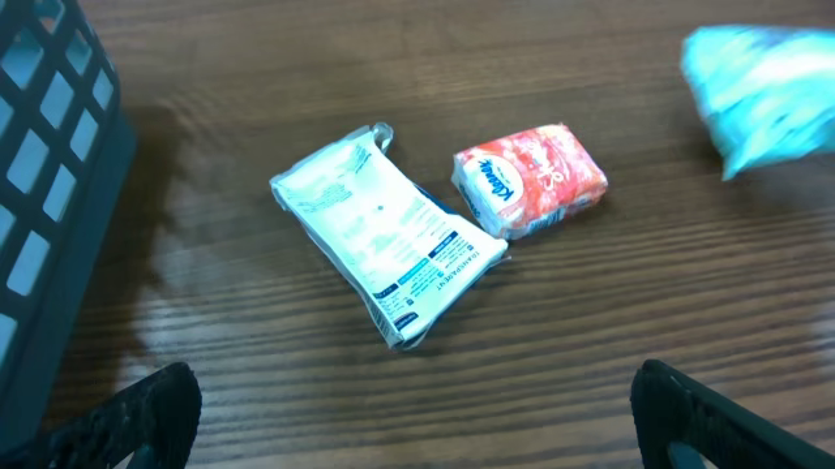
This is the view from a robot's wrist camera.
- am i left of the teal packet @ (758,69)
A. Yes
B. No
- A
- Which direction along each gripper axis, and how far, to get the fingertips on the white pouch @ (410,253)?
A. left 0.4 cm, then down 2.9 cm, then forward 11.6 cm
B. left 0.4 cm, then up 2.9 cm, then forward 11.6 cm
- A
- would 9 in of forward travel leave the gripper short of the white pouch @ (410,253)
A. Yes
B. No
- B
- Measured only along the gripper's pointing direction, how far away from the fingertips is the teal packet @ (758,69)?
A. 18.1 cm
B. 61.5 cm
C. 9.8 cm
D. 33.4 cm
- A
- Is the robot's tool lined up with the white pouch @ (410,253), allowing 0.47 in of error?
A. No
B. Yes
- A
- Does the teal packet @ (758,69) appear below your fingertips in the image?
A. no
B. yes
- A
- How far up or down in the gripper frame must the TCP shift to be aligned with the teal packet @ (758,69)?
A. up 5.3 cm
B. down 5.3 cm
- A
